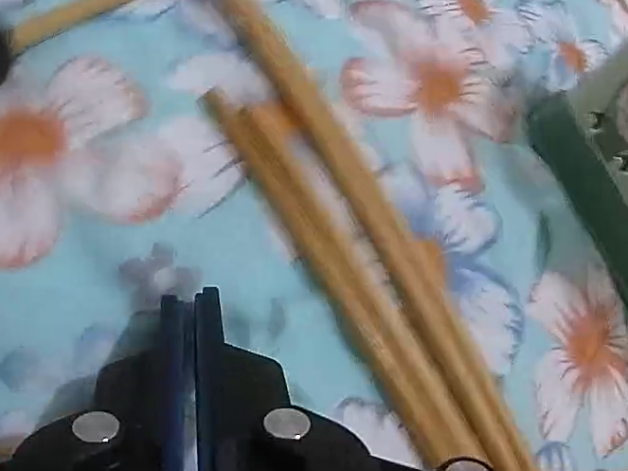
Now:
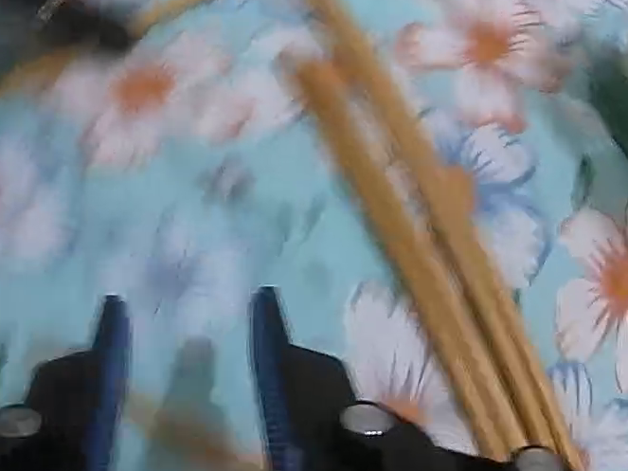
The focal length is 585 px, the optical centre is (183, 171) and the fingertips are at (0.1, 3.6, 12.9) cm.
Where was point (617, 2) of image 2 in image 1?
[544, 38]
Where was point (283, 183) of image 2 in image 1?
[237, 274]
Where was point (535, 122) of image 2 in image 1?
[493, 178]
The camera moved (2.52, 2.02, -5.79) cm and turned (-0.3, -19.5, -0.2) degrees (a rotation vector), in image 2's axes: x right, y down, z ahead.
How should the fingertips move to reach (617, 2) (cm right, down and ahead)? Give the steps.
In image 1: (544, 38)
Lens distortion: too large to triangulate
Depth ≈ 22.0 cm
Right of the camera ≈ 21.4 cm
Down from the camera ≈ -8.3 cm
Offset = (right, down, depth) - fingertips = (21.4, -8.3, 22.0) - (0.1, 3.6, 12.9) = (21.3, -11.9, 9.1) cm
Between the fingers? no
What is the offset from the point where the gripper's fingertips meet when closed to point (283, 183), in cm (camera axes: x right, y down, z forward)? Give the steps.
In image 1: (237, 274)
Lens distortion: small
With the camera's turn undone = (237, 274) rotated by (0.3, 19.5, 0.2) degrees = (452, 281)
Parallax in x = 452 - 283 = 169 px
Pixels from centre = 452 - 183 = 269 px
Depth = (focal length · move right - pixels from centre · move ahead) / parallax = (585 · 2.52 - 269 · (-5.79)) / 169 = (1474.2 - (-1557.51)) / 169 = 3031.71 / 169 = 17.9 cm
Right of the camera = (x - centre x) · depth / focal length = (283 - 183) · 17.9 / 585 = 3.1 cm
Down from the camera = (y - centre y) · depth / focal length = (183 - 171) · 17.9 / 585 = 0.4 cm
Offset = (right, down, depth) - fingertips = (3.1, 0.4, 17.9) - (0.1, 3.6, 12.9) = (3.0, -3.2, 5.0) cm
Between the fingers? no
